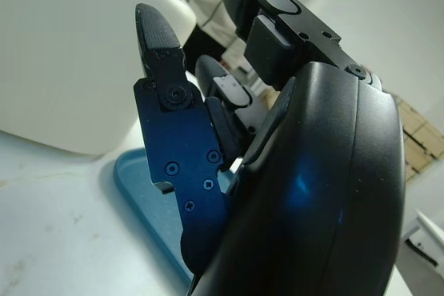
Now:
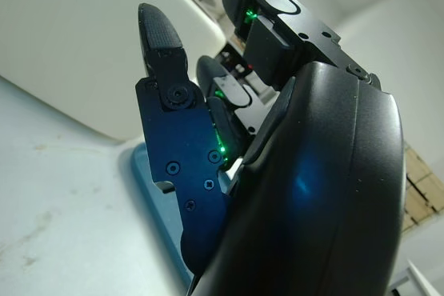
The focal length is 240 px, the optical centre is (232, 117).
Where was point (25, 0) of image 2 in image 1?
out of view
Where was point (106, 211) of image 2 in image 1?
[91, 240]
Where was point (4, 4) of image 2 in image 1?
out of view
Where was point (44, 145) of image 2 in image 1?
[6, 179]
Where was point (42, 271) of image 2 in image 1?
out of view
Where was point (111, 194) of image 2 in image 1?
[95, 218]
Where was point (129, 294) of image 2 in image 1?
out of view
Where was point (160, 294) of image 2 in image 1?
out of view
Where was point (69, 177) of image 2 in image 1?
[41, 210]
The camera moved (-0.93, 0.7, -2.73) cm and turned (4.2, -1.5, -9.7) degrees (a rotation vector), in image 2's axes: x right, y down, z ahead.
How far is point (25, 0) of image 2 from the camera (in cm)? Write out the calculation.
Match in image 1: out of view, so can't triangulate
Depth by eye ≈ 19.0 cm
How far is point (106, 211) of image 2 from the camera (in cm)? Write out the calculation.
Match in image 1: (91, 240)
Lens distortion: small
Without the rotation = (91, 240) rotated by (-4.2, 1.5, 9.7) degrees = (74, 235)
Parallax in x = 74 - 106 = -32 px
Pixels from centre = 74 - 232 = -158 px
Depth = (focal length · move right - pixels from centre · move ahead) / parallax = (240 · (-0.93) - (-158) · (-2.73)) / (-32) = (-223.2 - 431.34) / (-32) = -654.54 / (-32) = 20.5 cm
